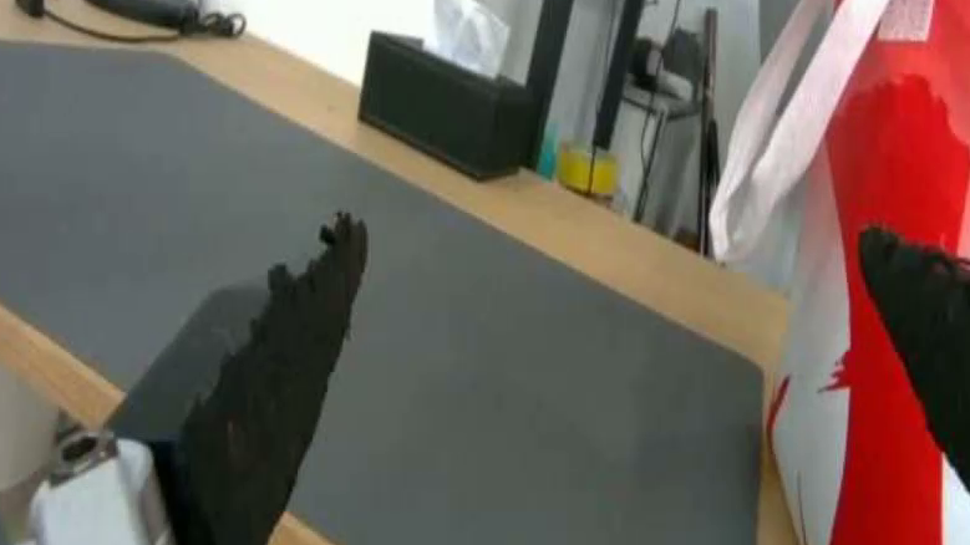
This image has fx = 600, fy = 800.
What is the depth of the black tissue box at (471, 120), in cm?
87.0
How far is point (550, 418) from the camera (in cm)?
43.6
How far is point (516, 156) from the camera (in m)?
0.945
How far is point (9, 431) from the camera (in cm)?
114.8
